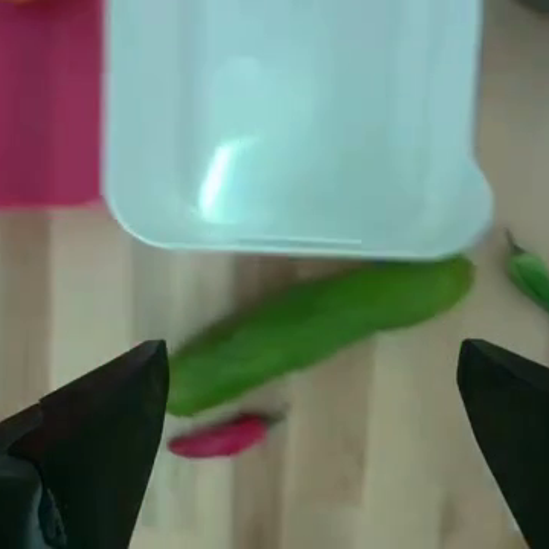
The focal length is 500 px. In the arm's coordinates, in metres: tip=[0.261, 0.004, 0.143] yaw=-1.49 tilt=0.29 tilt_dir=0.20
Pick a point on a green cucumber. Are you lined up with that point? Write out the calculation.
Green cucumber: pixel (319, 330)
Going straight down, the gripper lands at: (301, 308)
Error right in the image ≈ 0.007 m
Error up in the image ≈ -0.010 m
Image right, in the arm's axes = (cos(yaw), sin(yaw)) = (cos(-1.49), sin(-1.49)) = (0.081, -0.997)
Image up, in the arm's axes = (-sin(yaw), cos(yaw)) = (0.997, 0.081)
Move = error right × image right + error up × image up = 0.007 × (0.081, -0.997) + (-0.010) × (0.997, 0.081) = (-0.009, -0.008) m
Goal = tip + move = (0.261, 0.004) + (-0.009, -0.008) = (0.252, -0.004) m
Distance to move = √((-0.009)² + (-0.008)²) = 0.012 m
Lined up (within 0.02 m)? 0.012 < 0.02, so yes
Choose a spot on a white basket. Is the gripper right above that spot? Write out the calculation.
White basket: pixel (295, 138)
Going straight down, the gripper lands at: (301, 308)
Error right in the image ≈ -0.003 m
Error up in the image ≈ 0.082 m
Image right, in the arm's axes = (cos(yaw), sin(yaw)) = (cos(-1.49), sin(-1.49)) = (0.081, -0.997)
Image up, in the arm's axes = (-sin(yaw), cos(yaw)) = (0.997, 0.081)
Move = error right × image right + error up × image up = -0.003 × (0.081, -0.997) + 0.082 × (0.997, 0.081) = (0.082, 0.010) m
Goal = tip + move = (0.261, 0.004) + (0.082, 0.010) = (0.343, 0.014) m
Distance to move = √(0.082² + 0.010²) = 0.083 m
Lined up (within 0.02 m)? 0.083 ≥ 0.02, so no
